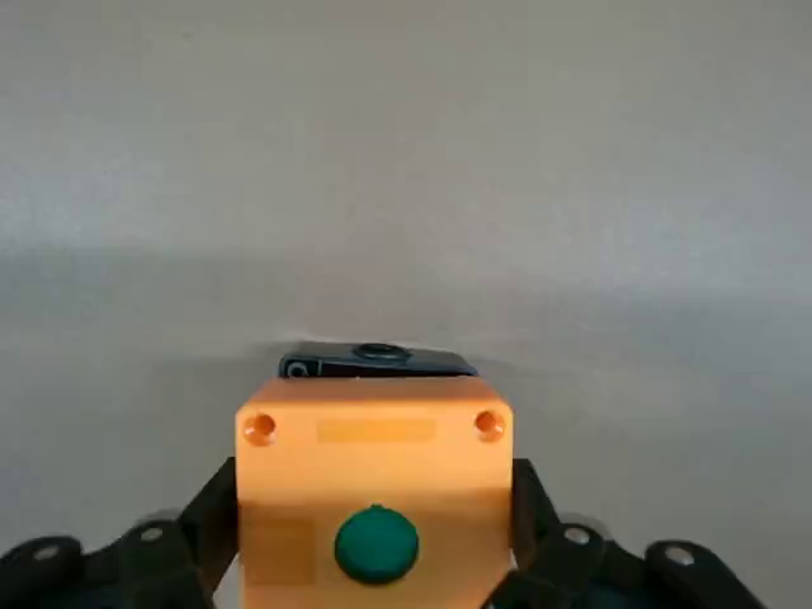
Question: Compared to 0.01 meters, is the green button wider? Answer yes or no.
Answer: yes

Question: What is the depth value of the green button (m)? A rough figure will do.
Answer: 0.13

